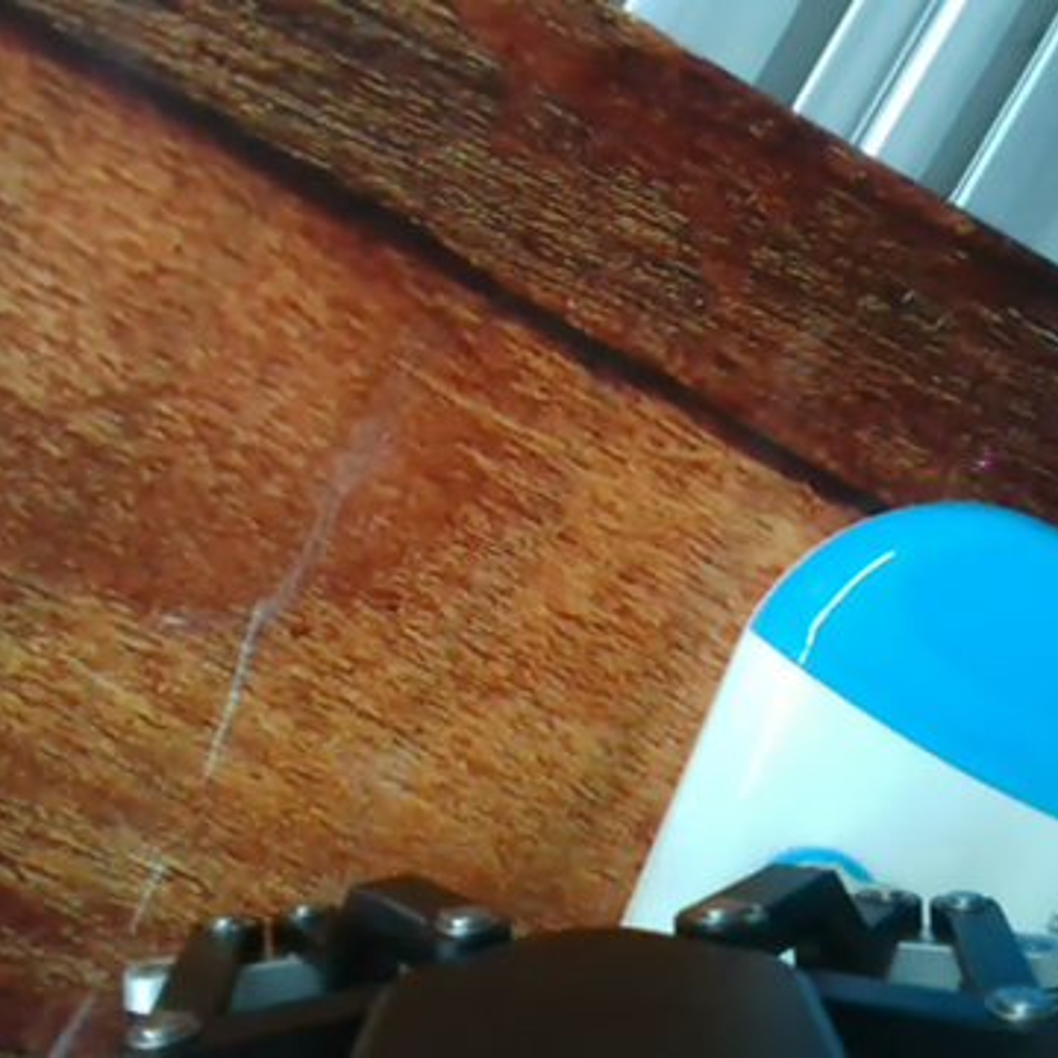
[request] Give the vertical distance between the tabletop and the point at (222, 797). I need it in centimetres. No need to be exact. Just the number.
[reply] 0
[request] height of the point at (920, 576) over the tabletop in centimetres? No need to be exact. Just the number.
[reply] 2
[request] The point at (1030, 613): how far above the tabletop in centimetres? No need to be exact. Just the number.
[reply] 2
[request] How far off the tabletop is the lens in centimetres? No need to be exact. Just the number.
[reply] 27
